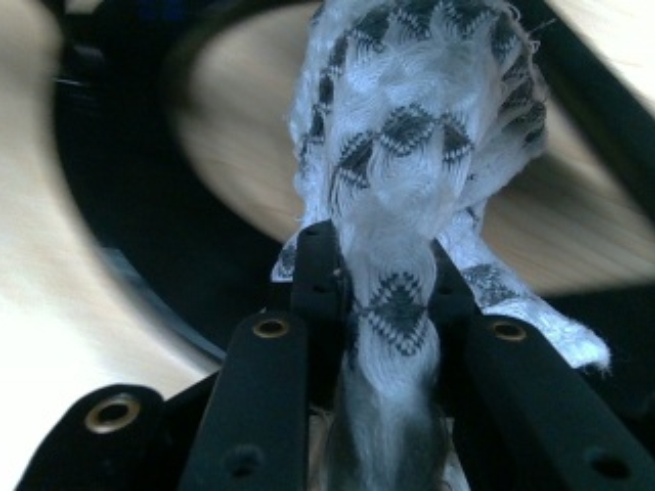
Which is more close to camera, the point at column 369, row 342 or the point at column 19, row 256? Answer: The point at column 369, row 342.
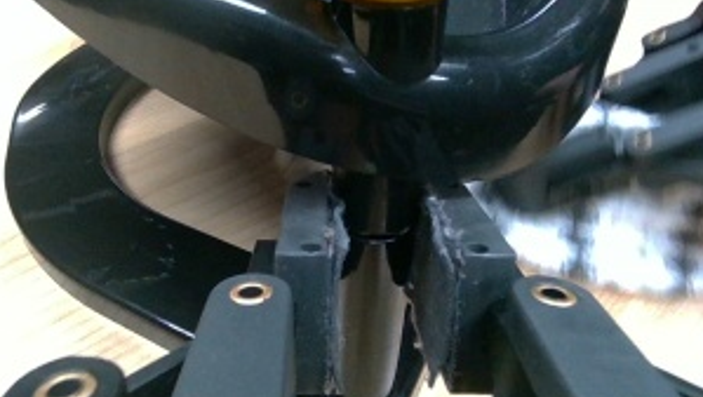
Which is more close to camera, the black post at column 372, row 292 or the point at column 208, row 259? Answer: The black post at column 372, row 292.
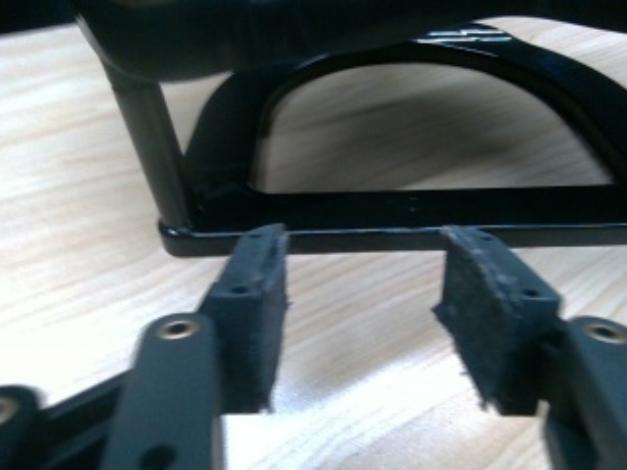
Which is more close to camera, the point at column 363, row 298 or the point at column 214, row 437? Answer: The point at column 214, row 437.
